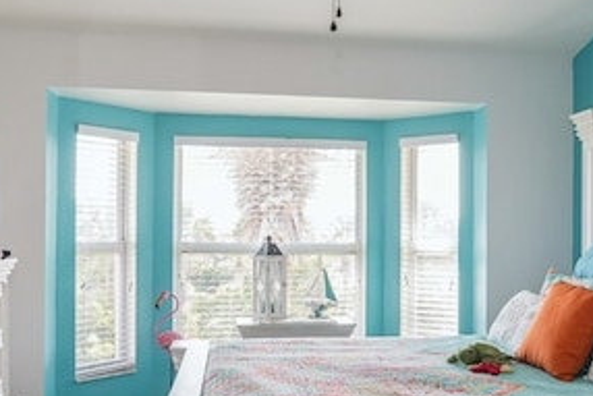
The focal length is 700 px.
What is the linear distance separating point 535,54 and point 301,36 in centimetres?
153

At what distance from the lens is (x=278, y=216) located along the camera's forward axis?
201 inches

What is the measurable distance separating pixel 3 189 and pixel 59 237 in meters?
0.45

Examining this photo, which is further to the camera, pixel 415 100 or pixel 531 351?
pixel 415 100

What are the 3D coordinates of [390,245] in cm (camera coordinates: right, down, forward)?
(69, 35, 507)

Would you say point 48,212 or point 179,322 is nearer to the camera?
point 48,212

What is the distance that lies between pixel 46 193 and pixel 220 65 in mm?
1232

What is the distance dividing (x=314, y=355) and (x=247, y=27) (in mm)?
2052

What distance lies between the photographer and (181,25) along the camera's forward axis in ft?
13.7

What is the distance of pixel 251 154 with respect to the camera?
16.7ft

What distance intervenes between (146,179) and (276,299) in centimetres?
124

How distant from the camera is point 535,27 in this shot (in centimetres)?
412

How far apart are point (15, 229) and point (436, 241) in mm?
2644

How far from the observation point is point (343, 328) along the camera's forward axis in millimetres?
4566

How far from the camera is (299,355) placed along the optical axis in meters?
3.00

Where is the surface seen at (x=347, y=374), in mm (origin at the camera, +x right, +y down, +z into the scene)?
(196, 669, 2630)

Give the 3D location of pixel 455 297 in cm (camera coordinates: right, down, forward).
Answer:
(109, 68, 469)

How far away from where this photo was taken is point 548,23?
160 inches

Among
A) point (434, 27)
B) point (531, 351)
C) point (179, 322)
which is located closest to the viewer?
point (531, 351)

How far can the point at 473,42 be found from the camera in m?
4.31

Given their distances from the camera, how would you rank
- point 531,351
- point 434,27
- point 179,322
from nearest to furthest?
point 531,351 → point 434,27 → point 179,322

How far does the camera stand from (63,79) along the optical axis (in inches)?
166
